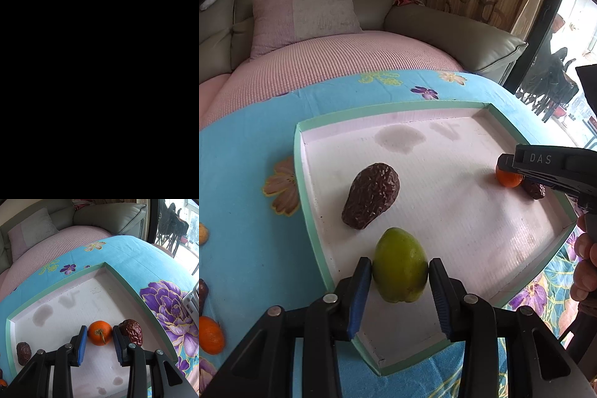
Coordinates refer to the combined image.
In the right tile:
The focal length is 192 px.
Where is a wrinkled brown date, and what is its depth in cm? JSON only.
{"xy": [371, 195], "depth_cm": 14.1}
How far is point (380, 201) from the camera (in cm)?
14.3
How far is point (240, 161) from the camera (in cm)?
16.9
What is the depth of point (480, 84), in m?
0.357
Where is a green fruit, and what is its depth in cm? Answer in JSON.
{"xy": [399, 269], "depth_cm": 10.3}
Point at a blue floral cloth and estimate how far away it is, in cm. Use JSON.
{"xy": [236, 167], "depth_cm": 16.5}
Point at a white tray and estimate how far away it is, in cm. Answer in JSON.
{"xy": [299, 167], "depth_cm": 14.4}
